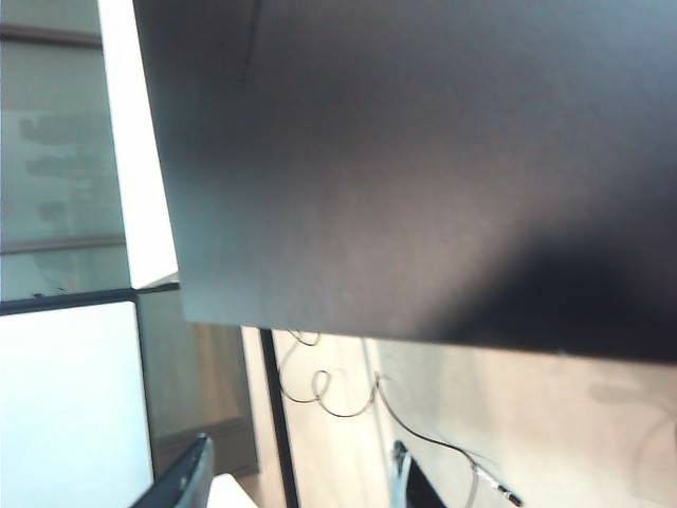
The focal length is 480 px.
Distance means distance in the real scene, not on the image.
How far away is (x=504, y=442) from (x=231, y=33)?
3.624 feet

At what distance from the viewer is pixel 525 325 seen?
69 millimetres

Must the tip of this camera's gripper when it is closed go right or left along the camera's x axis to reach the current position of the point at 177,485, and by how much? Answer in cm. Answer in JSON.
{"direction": "left", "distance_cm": 1.9}

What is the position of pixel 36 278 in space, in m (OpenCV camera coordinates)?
(-1.390, 0.119, 2.181)

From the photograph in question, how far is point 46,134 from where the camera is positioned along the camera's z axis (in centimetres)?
218.1

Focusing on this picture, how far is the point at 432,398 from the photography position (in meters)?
1.268

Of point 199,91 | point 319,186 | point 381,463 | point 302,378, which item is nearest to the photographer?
point 319,186

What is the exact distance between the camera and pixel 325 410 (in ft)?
5.993

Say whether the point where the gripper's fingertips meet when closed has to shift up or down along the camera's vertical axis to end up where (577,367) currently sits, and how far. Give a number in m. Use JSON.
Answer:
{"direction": "down", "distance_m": 0.175}

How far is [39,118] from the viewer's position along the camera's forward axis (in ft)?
7.102

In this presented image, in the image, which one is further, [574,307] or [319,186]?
[319,186]

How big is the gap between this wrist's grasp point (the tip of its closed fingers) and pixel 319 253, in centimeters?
4.6

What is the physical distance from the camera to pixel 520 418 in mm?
1018

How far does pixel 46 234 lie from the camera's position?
7.237ft

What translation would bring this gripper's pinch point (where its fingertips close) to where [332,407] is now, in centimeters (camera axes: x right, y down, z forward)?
(-3.5, 53.3, 167.0)

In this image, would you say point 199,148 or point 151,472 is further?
point 151,472

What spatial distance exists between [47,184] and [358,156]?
2.508 m

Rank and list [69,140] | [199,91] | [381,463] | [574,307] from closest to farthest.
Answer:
[574,307], [199,91], [381,463], [69,140]

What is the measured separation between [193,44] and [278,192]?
98mm

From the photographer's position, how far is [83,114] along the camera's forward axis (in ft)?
7.401

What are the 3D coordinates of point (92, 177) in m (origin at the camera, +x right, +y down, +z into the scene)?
(-1.198, -0.358, 2.298)

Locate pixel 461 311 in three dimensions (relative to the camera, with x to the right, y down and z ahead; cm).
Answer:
(2.0, 1.0, 8.0)

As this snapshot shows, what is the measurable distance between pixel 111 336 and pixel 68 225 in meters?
1.279

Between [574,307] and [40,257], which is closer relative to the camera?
[574,307]

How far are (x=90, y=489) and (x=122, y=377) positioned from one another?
0.855ft

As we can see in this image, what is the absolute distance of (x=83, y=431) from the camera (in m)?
1.154

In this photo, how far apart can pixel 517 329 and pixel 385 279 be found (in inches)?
1.31
